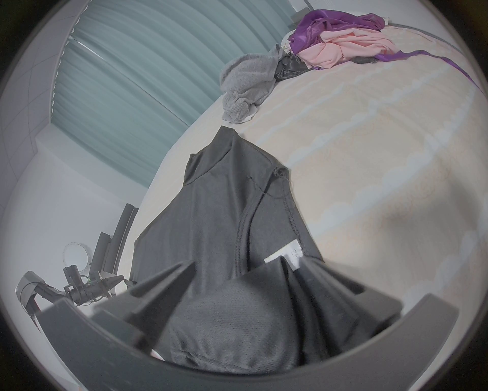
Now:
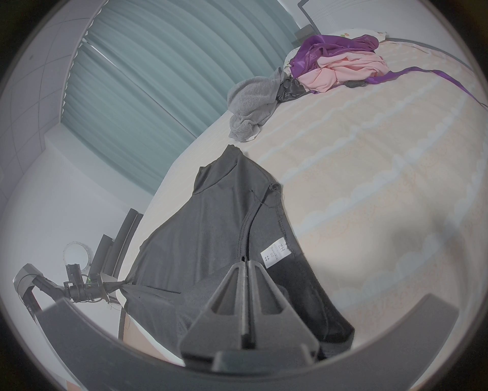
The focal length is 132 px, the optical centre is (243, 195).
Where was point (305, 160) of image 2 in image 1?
[317, 138]
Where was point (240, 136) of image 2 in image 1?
[235, 116]
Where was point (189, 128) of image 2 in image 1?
[183, 119]
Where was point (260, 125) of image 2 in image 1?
[257, 105]
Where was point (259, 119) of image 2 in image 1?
[256, 98]
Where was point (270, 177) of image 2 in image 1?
[274, 159]
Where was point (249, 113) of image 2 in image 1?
[245, 91]
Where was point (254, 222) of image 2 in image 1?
[255, 217]
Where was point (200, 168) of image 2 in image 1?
[191, 155]
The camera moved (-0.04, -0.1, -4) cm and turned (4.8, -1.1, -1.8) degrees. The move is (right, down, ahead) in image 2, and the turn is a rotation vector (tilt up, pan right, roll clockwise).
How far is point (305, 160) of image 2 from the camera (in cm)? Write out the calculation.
Match in image 1: (317, 138)
Lens distortion: too large to triangulate
Estimated depth ~ 17.1 cm
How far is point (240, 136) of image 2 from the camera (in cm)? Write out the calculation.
Match in image 1: (235, 116)
Lens distortion: too large to triangulate
Estimated depth ~ 31.6 cm
